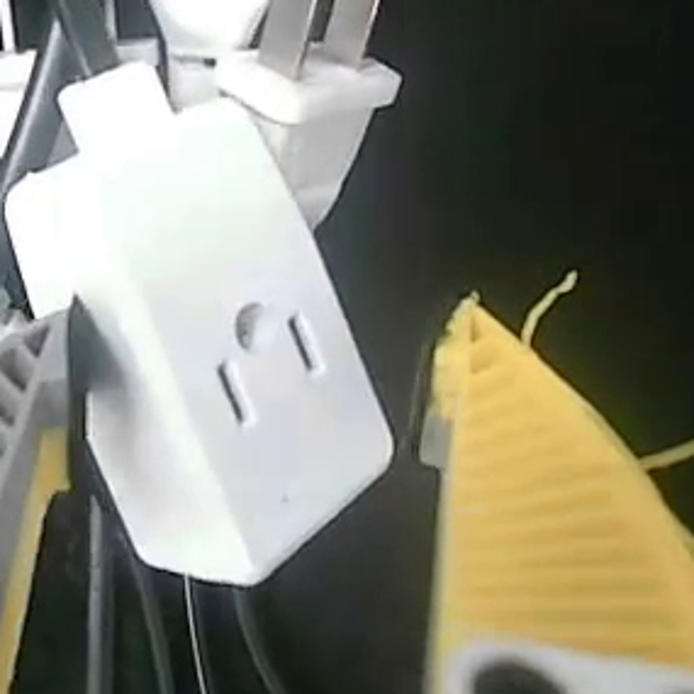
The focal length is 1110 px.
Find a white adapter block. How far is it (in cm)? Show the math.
Position in the image: (234, 420)
Endpoints: (92, 80), (291, 554)
Span in pixels = √((291 − 92)² + (554 − 80)²) = 514 px
Actual span ≈ 5.5 cm
Distance from the camera = focal length × actual span / span in pixels = 1110 × 5.5 / 514 = 11.9 cm
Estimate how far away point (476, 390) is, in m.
0.11
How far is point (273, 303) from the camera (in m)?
0.12
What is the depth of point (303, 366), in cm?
12.1
